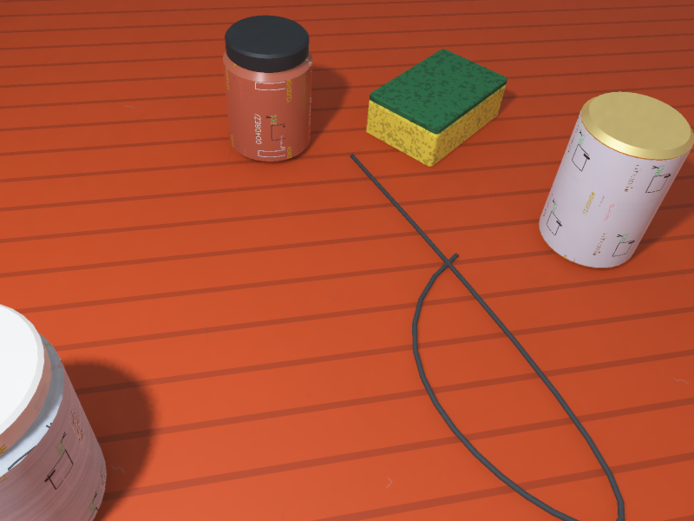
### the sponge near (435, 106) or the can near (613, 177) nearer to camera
the can

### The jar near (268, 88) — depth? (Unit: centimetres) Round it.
about 49 cm

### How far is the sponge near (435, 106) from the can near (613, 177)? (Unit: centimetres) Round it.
about 18 cm

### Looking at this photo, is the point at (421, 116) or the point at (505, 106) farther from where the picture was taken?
the point at (505, 106)

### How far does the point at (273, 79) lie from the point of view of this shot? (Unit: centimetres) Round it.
about 49 cm

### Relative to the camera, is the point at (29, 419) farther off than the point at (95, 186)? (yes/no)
no

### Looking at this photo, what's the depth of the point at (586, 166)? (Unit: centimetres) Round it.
about 44 cm

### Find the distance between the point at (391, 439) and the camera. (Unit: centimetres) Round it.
about 38 cm

